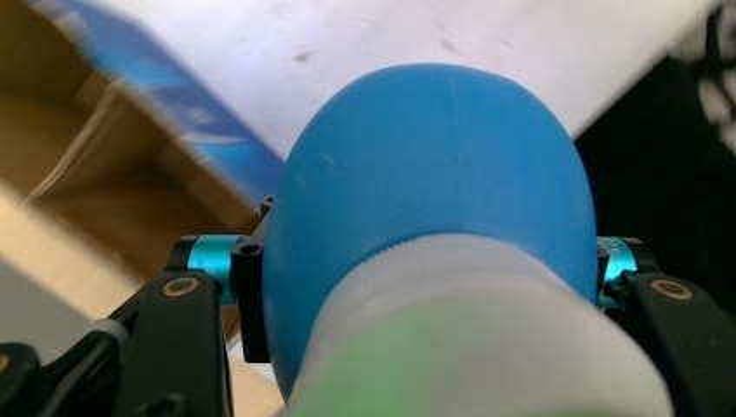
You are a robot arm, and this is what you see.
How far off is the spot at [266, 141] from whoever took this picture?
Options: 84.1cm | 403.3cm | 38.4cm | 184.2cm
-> 38.4cm
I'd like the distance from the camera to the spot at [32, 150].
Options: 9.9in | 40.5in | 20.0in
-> 9.9in
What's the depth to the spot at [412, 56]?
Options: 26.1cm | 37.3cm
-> 37.3cm
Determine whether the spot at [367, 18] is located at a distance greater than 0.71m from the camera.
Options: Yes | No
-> No
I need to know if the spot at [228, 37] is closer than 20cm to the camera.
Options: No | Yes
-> No
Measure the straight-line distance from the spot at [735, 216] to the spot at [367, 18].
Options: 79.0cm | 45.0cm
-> 45.0cm
